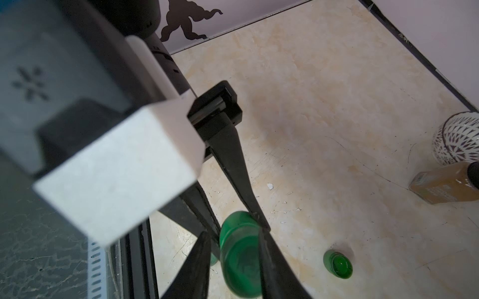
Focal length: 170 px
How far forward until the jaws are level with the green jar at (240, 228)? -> about 0.9 cm
